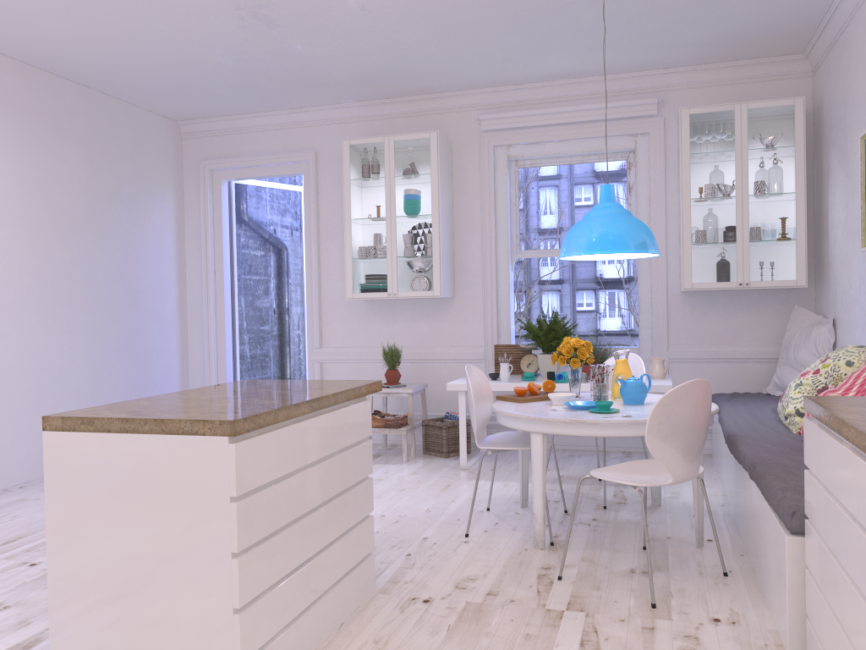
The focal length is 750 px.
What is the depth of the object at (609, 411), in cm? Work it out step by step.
Endpoints: (589, 410), (620, 410)
True size: about 14.8 cm
Size in the image = 620 - 589 = 31 px
Depth = focal length * true size / size in the image = 750 * 14.8 / 31 = 358.1 cm
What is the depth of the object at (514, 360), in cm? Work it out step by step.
Endpoints: (494, 353), (531, 354)
True size: about 29.3 cm
Size in the image = sqrt((531 - 494)^2 + (354 - 353)^2) = 37 px
Depth = focal length * true size / size in the image = 750 * 29.3 / 37 = 593.9 cm
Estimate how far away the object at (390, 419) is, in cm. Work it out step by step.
Endpoints: (371, 419), (408, 420)
True size: about 28.6 cm
Size in the image = sqrt((408 - 371)^2 + (420 - 419)^2) = 37 px
Depth = focal length * true size / size in the image = 750 * 28.6 / 37 = 579.7 cm
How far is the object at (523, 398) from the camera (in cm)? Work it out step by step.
Endpoints: (496, 399), (549, 396)
True size: about 29.5 cm
Size in the image = sqrt((549 - 496)^2 + (399 - 396)^2) = 53 px
Depth = focal length * true size / size in the image = 750 * 29.5 / 53 = 417.5 cm
